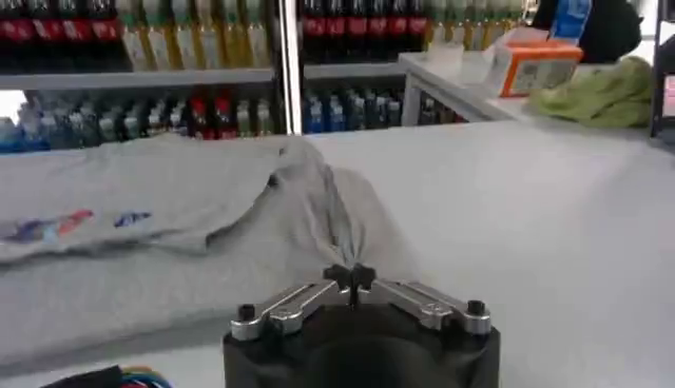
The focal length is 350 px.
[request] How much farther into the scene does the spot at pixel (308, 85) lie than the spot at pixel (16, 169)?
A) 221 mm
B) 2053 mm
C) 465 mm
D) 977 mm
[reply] D
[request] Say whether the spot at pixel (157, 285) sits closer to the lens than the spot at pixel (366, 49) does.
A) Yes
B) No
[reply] A
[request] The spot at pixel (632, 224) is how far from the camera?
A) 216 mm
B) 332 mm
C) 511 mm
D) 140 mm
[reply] B
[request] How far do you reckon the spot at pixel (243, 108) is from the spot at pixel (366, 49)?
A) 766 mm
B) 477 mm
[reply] B
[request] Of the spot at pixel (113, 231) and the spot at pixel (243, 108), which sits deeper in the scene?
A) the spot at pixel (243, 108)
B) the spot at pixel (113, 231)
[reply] A
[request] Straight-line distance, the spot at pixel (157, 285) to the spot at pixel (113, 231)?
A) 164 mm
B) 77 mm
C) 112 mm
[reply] B
